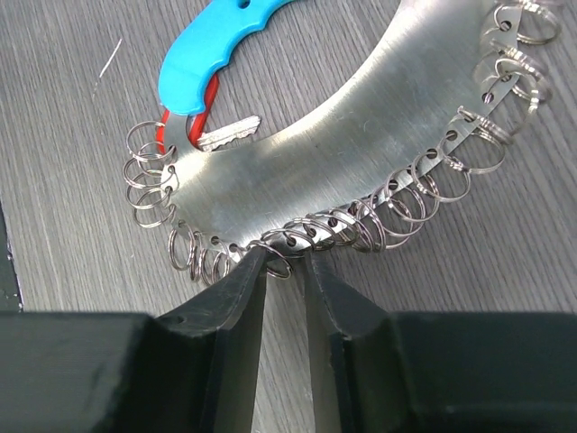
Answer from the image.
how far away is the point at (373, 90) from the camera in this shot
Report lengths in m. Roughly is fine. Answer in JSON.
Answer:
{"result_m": 0.15}
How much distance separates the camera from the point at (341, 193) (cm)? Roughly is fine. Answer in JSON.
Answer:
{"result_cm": 15}
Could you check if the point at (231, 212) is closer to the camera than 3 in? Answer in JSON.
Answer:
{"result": false}
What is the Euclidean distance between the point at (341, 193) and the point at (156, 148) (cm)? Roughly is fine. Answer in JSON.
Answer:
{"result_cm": 10}
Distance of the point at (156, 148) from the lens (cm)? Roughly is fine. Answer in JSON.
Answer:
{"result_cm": 18}
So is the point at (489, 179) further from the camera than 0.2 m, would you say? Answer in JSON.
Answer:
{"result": false}
